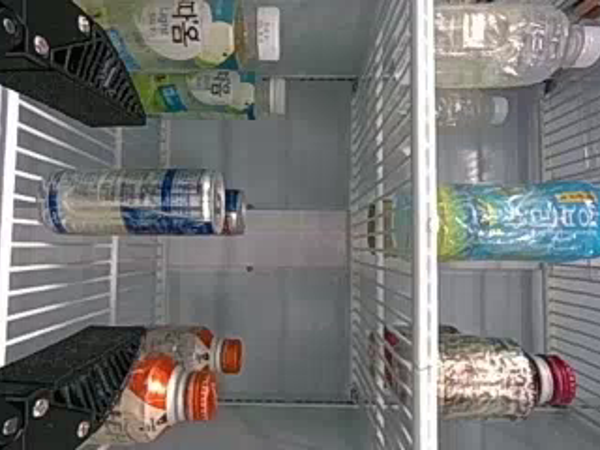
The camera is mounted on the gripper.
Operator: The spot at (36, 400) — depth?
Robot: The spot at (36, 400) is at a depth of 10.8 cm.
Operator: What depth does the camera see the spot at (250, 274) at?
Robot: The estimated depth of the spot at (250, 274) from the camera is 60.3 cm.
Operator: How far off is the spot at (212, 353) from whoever took this picture?
Robot: The depth of the spot at (212, 353) is 44.1 cm.
